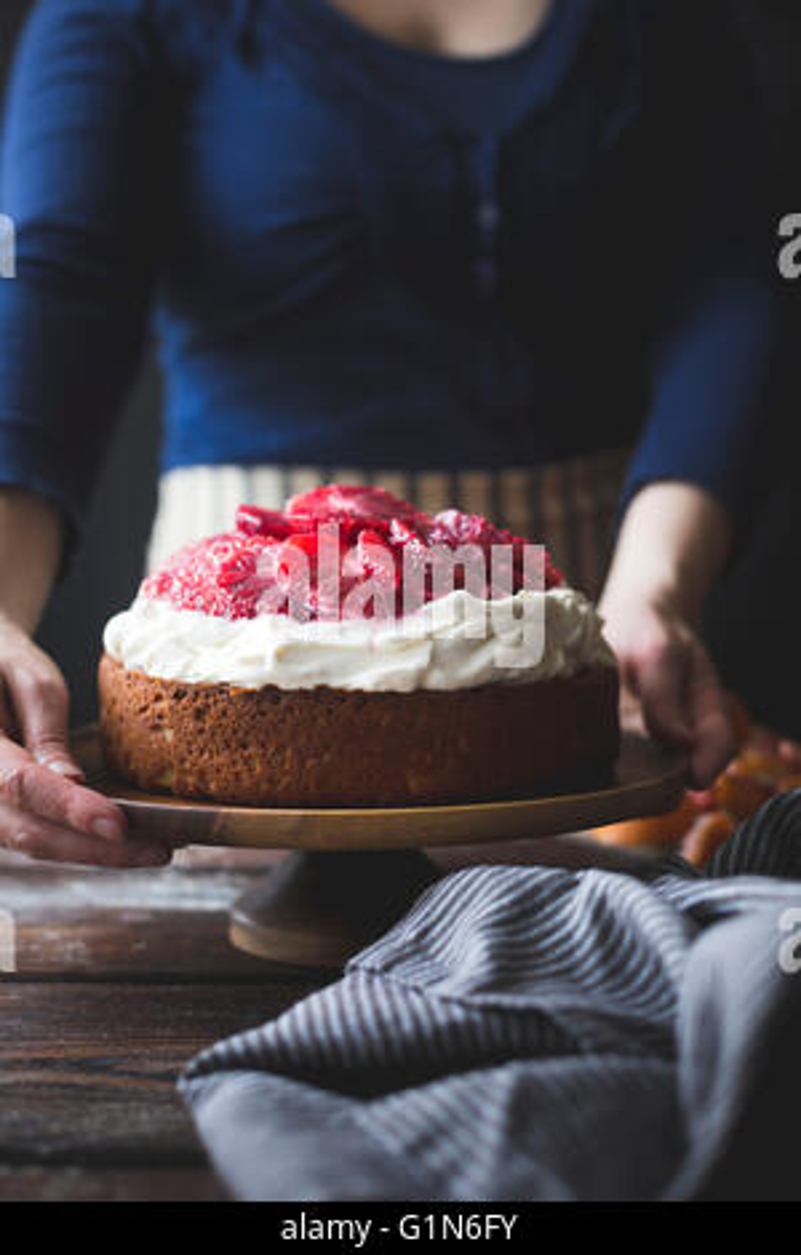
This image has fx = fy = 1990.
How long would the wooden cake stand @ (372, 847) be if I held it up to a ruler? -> 243 millimeters.
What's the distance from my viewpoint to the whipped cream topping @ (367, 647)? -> 878 millimeters.
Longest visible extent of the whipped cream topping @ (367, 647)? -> 222 millimeters.
